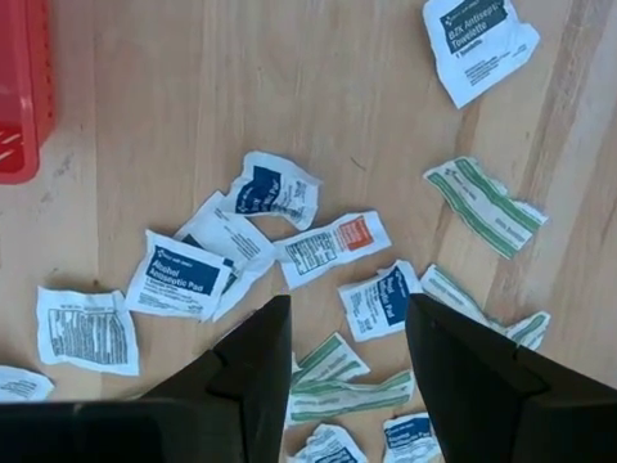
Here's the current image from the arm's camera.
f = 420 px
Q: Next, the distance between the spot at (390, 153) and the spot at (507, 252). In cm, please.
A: I'd say 10.1 cm.
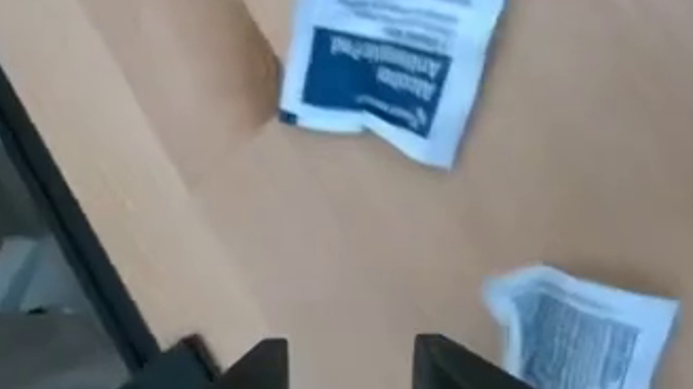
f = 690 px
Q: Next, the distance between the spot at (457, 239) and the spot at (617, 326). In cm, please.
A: I'd say 3.9 cm.
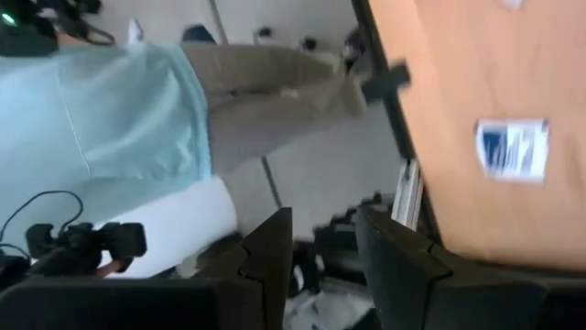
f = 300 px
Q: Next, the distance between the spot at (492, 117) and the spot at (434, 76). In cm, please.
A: I'd say 6.2 cm.
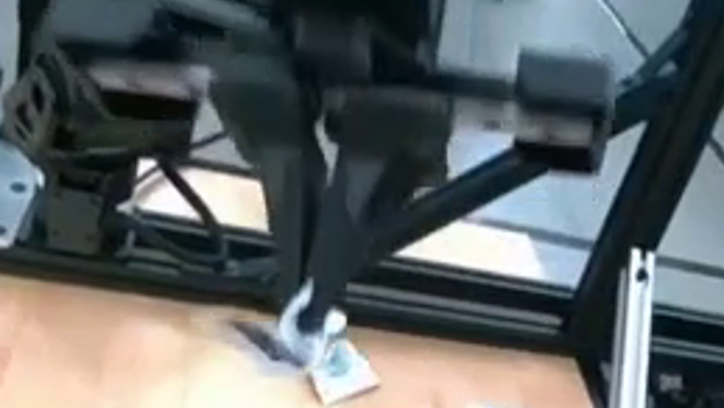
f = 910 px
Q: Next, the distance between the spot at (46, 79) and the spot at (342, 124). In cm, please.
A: I'd say 31.5 cm.
